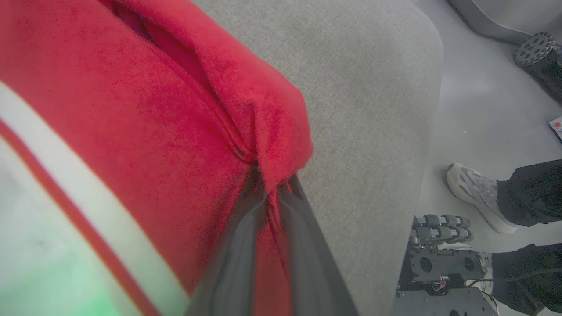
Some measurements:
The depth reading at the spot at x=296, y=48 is 19.1 centimetres.
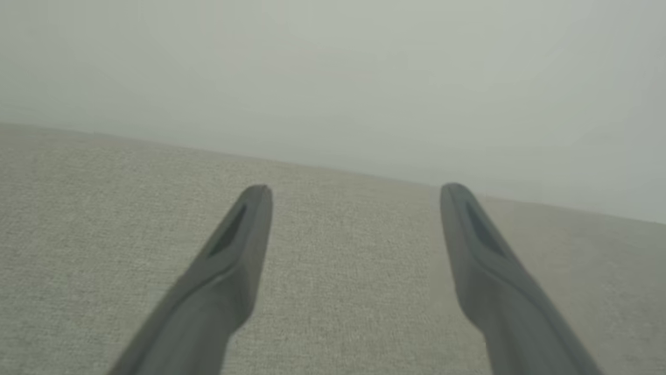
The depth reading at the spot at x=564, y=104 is 63.7 centimetres.
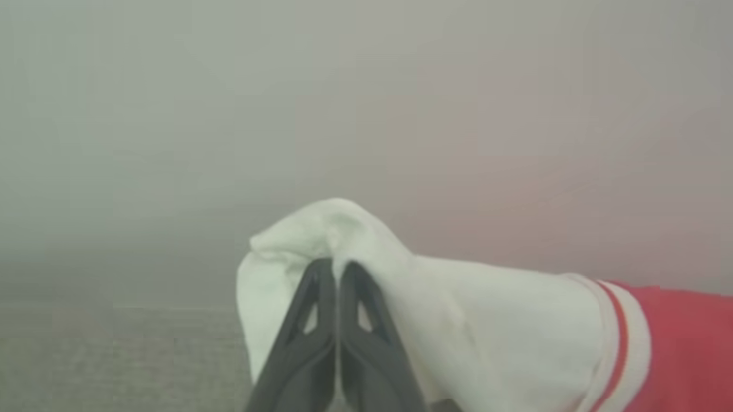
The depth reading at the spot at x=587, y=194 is 31.9 centimetres.
